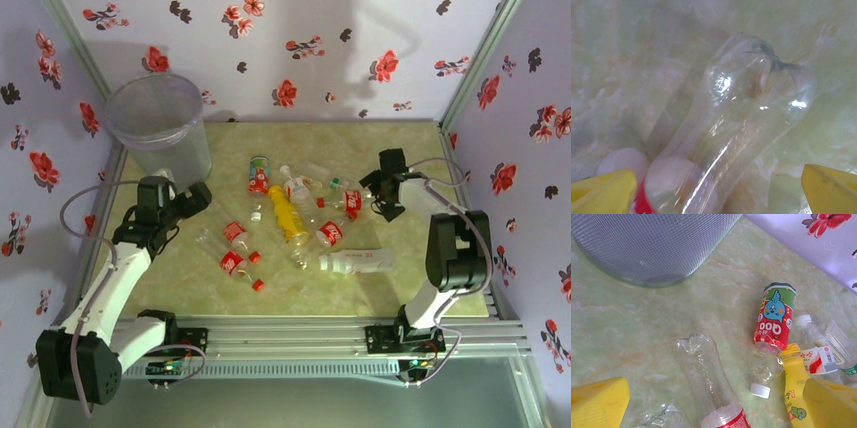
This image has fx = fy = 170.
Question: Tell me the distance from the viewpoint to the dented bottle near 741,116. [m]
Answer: 0.14

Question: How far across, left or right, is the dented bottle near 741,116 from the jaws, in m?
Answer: right: 0.02

